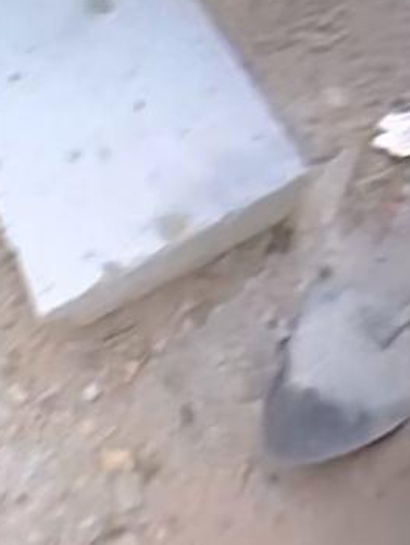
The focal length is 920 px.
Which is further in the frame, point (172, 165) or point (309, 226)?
point (309, 226)

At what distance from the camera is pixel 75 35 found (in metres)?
0.529

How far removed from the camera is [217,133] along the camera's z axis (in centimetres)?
51.4

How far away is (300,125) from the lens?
1.970 ft

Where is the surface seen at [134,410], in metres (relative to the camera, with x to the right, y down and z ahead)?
(-0.042, 0.082, 0.548)

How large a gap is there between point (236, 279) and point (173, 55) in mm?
140

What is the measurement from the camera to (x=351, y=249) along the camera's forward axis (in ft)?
1.903

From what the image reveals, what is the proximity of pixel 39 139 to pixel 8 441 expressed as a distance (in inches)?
6.98

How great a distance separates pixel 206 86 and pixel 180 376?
171 millimetres

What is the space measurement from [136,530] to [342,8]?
1.193ft

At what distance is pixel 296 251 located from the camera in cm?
57.3

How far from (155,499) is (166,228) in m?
0.159

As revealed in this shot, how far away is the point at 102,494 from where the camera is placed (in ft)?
1.737

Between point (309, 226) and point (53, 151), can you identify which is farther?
point (309, 226)

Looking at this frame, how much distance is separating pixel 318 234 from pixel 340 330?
68 mm

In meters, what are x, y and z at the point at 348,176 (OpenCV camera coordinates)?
(0.088, -0.060, 0.580)

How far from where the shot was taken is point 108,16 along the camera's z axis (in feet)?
1.750

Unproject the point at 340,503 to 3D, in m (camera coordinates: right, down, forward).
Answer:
(0.077, 0.133, 0.547)

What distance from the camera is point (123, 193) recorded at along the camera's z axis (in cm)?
50.3

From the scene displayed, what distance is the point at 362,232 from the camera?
583 millimetres
